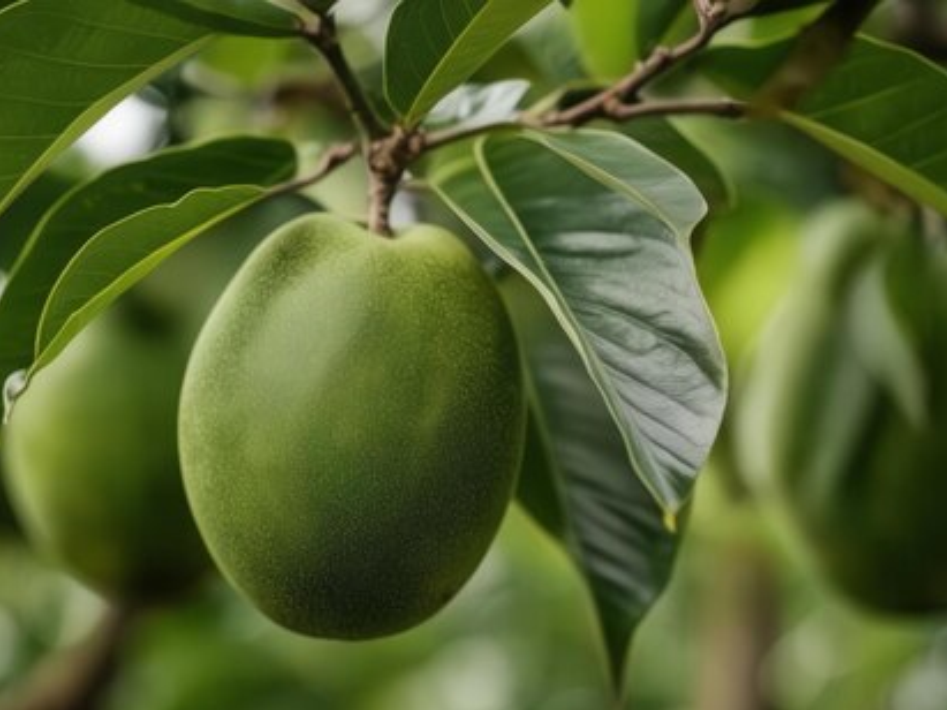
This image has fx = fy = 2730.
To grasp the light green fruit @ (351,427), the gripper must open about 7 cm.
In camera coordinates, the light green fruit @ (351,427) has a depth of 56 cm.
